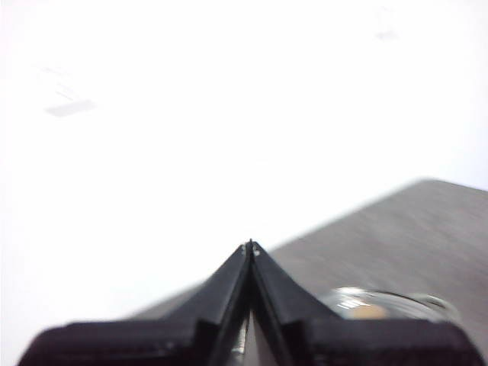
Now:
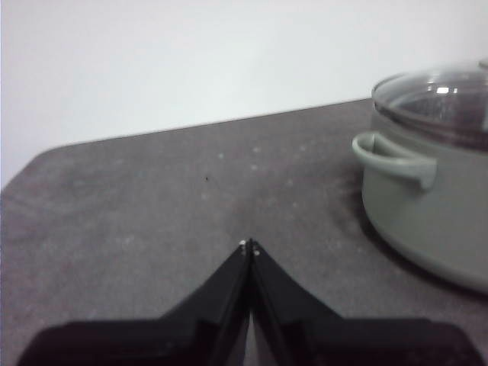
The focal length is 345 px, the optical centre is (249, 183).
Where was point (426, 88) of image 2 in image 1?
hidden
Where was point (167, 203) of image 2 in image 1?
out of view
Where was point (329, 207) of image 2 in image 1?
out of view
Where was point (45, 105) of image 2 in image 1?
out of view
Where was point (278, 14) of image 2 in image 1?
[172, 212]
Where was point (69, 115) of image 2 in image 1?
out of view
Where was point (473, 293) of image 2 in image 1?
out of view
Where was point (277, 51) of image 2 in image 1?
[178, 238]
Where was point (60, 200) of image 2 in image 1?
out of view
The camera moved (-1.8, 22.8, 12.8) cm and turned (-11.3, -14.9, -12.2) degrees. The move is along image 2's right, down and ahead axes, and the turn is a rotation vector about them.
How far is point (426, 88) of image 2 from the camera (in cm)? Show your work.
In image 1: hidden, so can't triangulate
Depth by eye ~ 36.2 cm
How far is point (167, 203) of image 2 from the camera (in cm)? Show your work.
In image 1: out of view, so can't triangulate
Depth by eye ~ 47.3 cm
